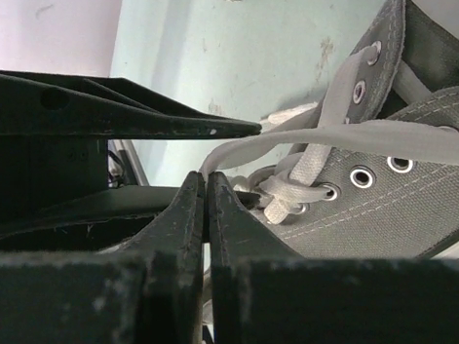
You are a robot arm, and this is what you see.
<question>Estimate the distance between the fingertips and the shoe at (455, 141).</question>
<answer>about 78 millimeters</answer>
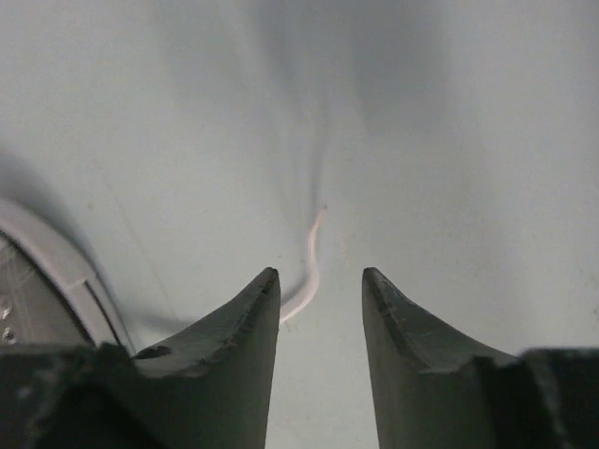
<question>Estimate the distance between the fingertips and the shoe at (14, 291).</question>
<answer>about 179 millimeters</answer>
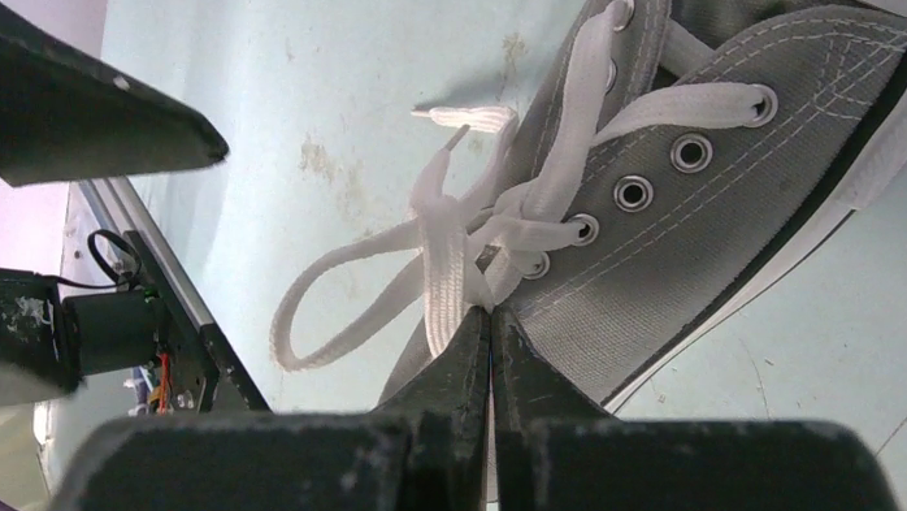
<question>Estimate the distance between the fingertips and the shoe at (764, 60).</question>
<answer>about 89 millimeters</answer>
